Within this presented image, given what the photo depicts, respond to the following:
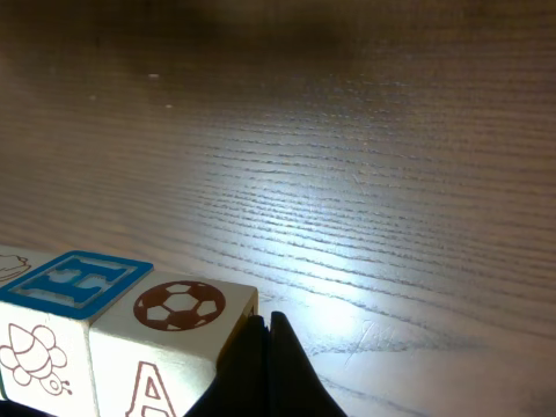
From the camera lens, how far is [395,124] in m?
0.18

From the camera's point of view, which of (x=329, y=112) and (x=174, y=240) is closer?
(x=329, y=112)

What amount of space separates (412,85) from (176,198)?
0.14m

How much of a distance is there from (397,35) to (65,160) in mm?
207

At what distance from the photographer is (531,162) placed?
170 mm

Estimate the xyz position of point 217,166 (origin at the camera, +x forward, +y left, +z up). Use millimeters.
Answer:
(208, 34, 24)

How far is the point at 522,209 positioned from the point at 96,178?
9.27 inches

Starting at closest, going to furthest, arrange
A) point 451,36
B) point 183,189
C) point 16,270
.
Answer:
point 16,270 < point 451,36 < point 183,189

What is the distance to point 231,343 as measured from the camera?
0.08 meters

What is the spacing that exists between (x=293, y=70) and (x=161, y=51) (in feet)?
0.23

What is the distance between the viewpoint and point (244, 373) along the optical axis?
0.07 metres

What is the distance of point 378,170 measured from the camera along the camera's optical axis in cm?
18.8

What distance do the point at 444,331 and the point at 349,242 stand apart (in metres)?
0.07

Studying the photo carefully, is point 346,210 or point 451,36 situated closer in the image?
point 451,36

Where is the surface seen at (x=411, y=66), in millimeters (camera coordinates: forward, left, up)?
(167, -58, 62)

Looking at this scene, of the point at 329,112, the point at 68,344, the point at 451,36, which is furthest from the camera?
the point at 329,112

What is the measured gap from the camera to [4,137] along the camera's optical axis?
0.24 meters

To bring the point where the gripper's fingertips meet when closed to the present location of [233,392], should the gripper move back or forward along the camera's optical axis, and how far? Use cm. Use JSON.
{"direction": "back", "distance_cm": 3.6}

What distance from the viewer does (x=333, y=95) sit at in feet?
0.59

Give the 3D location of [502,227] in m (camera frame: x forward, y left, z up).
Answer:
(0.183, -0.105, -0.009)

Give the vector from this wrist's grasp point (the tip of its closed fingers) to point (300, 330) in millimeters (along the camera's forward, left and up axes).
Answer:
(140, -19, -41)

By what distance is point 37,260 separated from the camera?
0.376 feet

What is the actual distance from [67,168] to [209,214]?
102 millimetres

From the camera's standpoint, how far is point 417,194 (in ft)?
0.61

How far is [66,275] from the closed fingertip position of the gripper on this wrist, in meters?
0.06

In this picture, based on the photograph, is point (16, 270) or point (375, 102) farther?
point (375, 102)

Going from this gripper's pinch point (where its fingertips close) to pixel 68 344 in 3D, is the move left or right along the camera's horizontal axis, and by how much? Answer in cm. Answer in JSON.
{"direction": "left", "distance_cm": 4.4}
